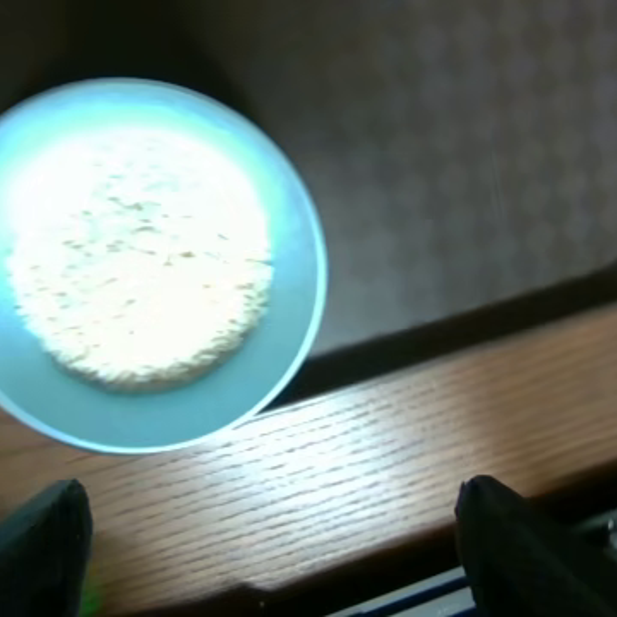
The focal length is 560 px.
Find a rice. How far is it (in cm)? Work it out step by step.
Location: (139, 259)
Endpoints: (128, 129), (149, 388)
Size in pixels = √((149 − 128)² + (388 − 129)²) = 260 px
True size ≈ 9.5 cm
Distance from the camera = focal length × true size / size in pixels = 560 × 9.5 / 260 = 20.5 cm
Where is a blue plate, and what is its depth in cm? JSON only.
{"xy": [105, 420], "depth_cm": 19.8}
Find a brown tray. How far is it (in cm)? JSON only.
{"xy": [485, 122], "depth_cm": 22.3}
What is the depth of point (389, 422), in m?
0.26
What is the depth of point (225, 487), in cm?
25.3
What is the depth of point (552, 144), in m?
0.23
